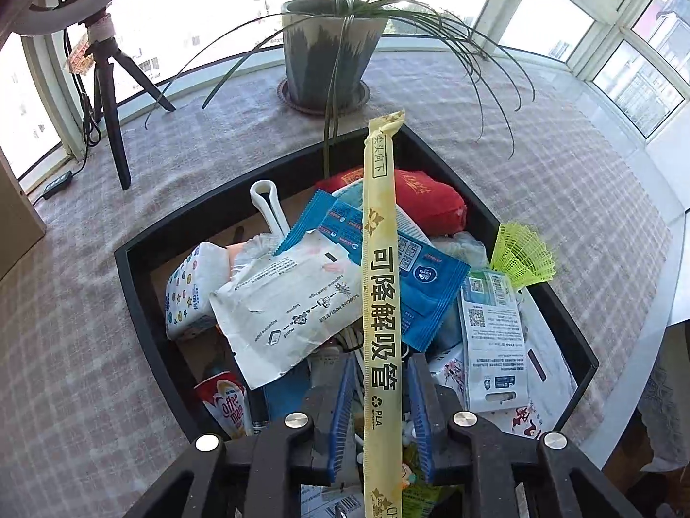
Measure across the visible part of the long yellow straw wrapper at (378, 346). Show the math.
Actual size ≈ 1.5 cm
Edges: (363, 347), (401, 346)
Size in the image = √((401 - 363)² + (347 - 346)²) = 38 px
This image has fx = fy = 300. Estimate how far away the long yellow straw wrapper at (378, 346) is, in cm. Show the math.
Depth = focal length × actual size / size in the image = 300 × 1.5 / 38 = 11.8 cm
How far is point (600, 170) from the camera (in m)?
0.502
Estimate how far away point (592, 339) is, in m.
0.313
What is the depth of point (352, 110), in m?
0.360
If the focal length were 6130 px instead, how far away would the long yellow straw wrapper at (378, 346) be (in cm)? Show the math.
Depth = focal length × actual size / size in the image = 6130 × 1.5 / 38 = 242.0 cm
